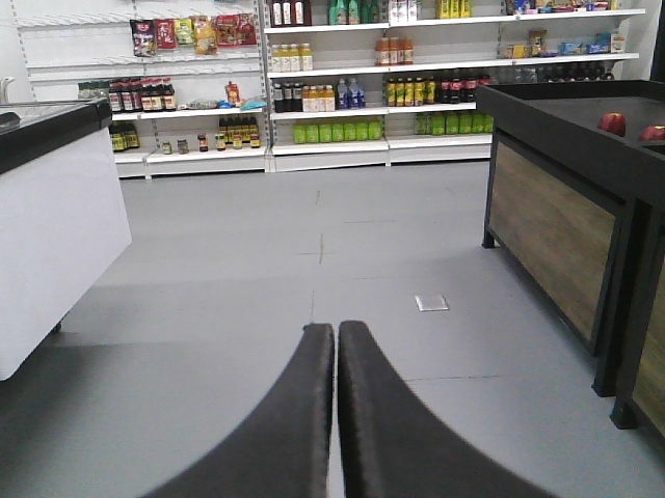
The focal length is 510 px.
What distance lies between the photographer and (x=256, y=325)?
1.961 metres

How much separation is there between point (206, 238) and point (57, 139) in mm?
1426

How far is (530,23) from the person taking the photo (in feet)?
13.141

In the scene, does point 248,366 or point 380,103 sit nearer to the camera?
point 248,366

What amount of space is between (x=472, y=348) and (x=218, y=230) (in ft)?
5.410

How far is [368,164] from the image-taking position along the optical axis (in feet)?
13.181

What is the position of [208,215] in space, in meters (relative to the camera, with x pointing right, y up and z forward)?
(-0.748, 0.107, 3.149)

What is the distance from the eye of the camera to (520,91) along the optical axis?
2214 millimetres

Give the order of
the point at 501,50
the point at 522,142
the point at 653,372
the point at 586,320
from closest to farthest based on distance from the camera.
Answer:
the point at 653,372 → the point at 586,320 → the point at 522,142 → the point at 501,50

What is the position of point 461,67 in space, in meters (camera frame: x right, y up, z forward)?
(1.031, 1.297, 4.047)

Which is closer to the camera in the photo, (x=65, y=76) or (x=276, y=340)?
(x=276, y=340)

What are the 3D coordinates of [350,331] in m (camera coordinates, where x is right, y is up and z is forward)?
(0.004, -0.022, 0.112)

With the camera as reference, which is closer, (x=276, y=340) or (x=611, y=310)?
(x=611, y=310)

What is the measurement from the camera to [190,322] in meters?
1.998

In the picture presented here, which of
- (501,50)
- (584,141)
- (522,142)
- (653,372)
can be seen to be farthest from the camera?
(501,50)

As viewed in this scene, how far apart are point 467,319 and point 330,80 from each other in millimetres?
2685

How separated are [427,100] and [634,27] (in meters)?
1.683

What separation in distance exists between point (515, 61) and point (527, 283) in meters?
2.298

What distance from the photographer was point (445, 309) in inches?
78.61

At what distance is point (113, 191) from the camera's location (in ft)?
5.827

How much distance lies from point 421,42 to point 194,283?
2783 mm

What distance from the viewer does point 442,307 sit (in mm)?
2015

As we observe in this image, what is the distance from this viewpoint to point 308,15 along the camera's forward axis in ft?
12.385
